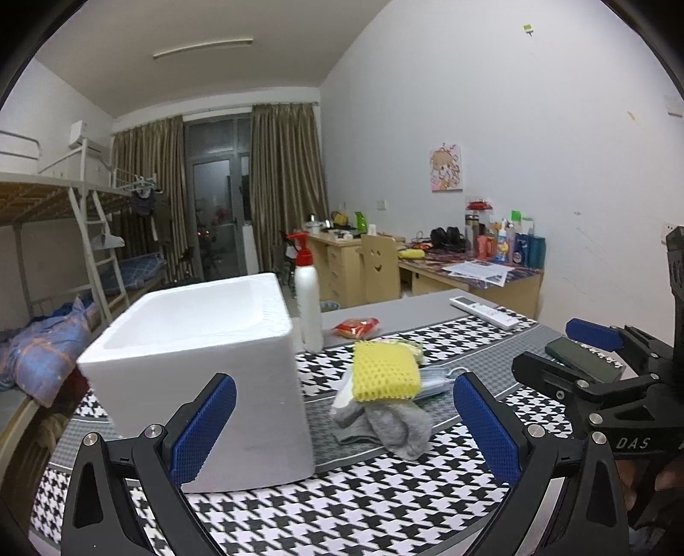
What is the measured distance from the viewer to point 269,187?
11.271ft

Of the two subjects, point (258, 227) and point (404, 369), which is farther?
point (258, 227)

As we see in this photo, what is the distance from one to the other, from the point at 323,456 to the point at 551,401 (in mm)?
305

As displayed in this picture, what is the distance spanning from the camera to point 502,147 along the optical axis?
1023 mm

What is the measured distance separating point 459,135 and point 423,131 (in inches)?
14.63

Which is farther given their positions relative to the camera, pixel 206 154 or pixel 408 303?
pixel 206 154

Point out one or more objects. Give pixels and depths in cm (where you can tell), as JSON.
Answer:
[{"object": "open white foam box", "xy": [201, 363], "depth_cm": 14.2}, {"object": "dark phone", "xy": [584, 359]}]

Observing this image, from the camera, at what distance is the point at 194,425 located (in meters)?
0.070

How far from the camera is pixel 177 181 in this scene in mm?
2909

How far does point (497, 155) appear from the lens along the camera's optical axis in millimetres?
1067

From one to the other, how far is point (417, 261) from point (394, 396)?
3.216ft

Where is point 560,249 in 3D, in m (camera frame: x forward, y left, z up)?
(0.877, -0.975, 0.217)

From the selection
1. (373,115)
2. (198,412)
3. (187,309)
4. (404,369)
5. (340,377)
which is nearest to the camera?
(198,412)

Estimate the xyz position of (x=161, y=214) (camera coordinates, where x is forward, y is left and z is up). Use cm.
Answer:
(273.6, 241.0, 110.2)

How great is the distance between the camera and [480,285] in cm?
77.2

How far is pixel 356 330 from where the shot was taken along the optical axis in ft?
1.578

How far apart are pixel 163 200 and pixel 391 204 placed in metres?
2.928

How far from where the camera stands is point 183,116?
2671 millimetres
